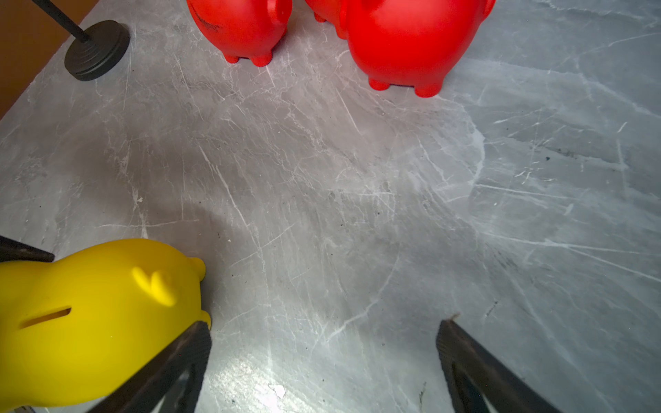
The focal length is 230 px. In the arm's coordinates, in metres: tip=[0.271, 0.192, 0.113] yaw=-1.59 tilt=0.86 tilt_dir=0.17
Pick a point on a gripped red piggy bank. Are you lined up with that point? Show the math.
Gripped red piggy bank: pixel (244, 26)
Going straight down, the gripper lands at: (352, 317)
Error right in the image: about -0.097 m
Error up in the image: about 0.266 m
Image right, in the arm's axes = (cos(yaw), sin(yaw)) = (cos(-1.59), sin(-1.59)) = (-0.019, -1.000)
Image up, in the arm's axes = (-sin(yaw), cos(yaw)) = (1.000, -0.019)
Move = error right * image right + error up * image up = -0.097 * (-0.019, -1.000) + 0.266 * (1.000, -0.019) = (0.268, 0.092) m
New position = tip + move = (0.271, 0.192) + (0.268, 0.092) = (0.539, 0.284) m
Length of the move = sqrt(0.268^2 + 0.092^2) = 0.283 m
Lined up (within 0.02 m)? 0.283 >= 0.02, so no
